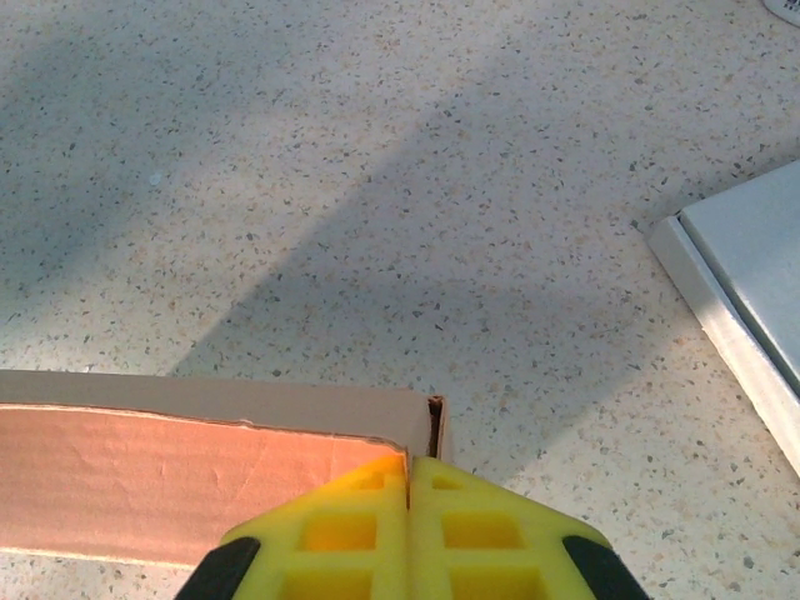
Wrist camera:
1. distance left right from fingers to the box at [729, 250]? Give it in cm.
Roughly 12.4 cm right for the box at [729, 250].
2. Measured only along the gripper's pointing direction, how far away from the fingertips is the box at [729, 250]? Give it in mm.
Roughly 109 mm ahead of the tips.
